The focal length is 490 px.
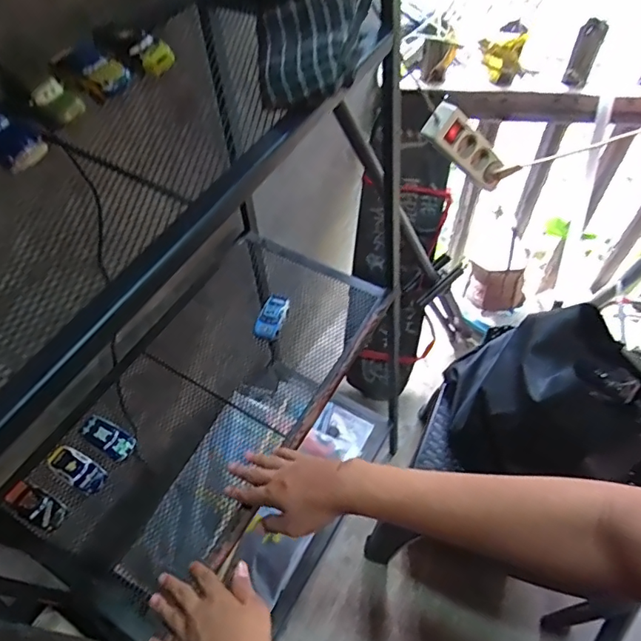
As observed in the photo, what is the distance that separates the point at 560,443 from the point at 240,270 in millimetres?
593

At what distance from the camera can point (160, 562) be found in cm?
85.1

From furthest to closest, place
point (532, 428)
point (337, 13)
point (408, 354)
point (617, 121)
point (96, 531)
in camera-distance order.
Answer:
point (408, 354) → point (617, 121) → point (96, 531) → point (532, 428) → point (337, 13)

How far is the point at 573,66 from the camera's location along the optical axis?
90.8 cm

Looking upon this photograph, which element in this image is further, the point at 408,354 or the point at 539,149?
the point at 408,354

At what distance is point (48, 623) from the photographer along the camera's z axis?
755 mm

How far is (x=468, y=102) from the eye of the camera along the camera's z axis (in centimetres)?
103.7

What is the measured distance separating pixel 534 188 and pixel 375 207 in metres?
0.408

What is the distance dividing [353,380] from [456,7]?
2.109 metres

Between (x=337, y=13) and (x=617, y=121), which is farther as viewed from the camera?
(x=617, y=121)

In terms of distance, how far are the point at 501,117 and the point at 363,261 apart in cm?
42.2

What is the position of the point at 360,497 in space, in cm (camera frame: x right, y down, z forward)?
(3.8, 16.9, 47.1)

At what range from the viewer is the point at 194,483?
92.5 centimetres

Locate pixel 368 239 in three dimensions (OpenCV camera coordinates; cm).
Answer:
(11.3, -18.8, 114.8)

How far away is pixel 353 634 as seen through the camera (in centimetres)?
101.2

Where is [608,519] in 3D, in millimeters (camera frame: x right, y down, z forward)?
(199, 138, 343)

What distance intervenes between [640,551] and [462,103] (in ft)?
3.120

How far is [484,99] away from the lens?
1.038 meters

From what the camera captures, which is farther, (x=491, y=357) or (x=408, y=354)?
(x=408, y=354)

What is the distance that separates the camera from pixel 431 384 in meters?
1.330

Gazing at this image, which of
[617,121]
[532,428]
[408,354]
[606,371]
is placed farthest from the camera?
[408,354]

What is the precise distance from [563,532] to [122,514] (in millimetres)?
789

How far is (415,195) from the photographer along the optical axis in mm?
1141
